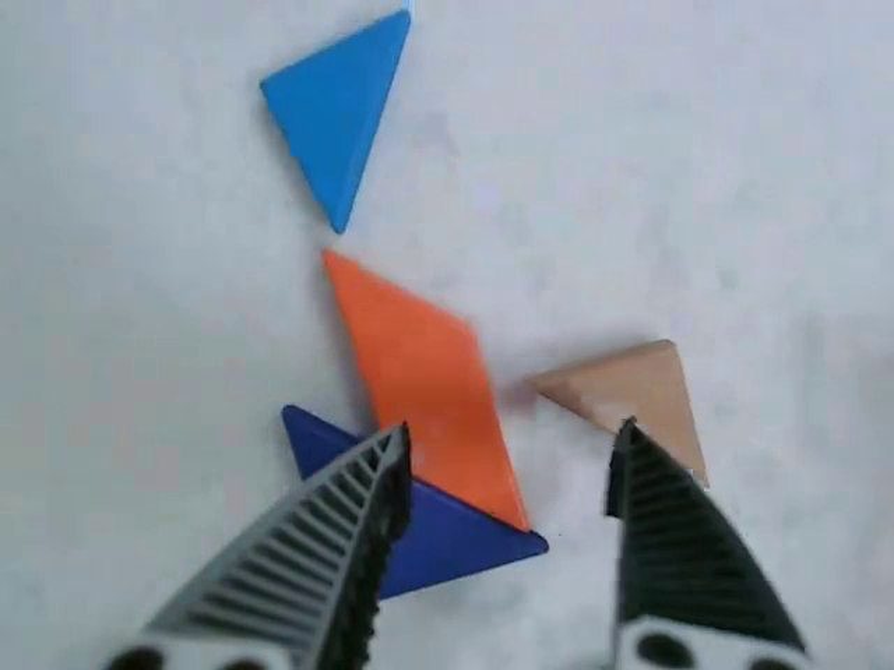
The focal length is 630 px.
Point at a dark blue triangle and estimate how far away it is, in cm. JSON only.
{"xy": [447, 538], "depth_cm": 14.2}
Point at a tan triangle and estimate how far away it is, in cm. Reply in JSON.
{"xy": [636, 391], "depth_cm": 13.8}
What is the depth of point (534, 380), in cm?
14.1
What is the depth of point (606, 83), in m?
0.136
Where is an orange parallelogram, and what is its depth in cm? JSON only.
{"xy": [419, 377], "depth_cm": 13.8}
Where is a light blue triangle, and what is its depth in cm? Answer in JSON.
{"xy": [342, 105], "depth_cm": 12.7}
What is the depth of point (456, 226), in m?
0.138
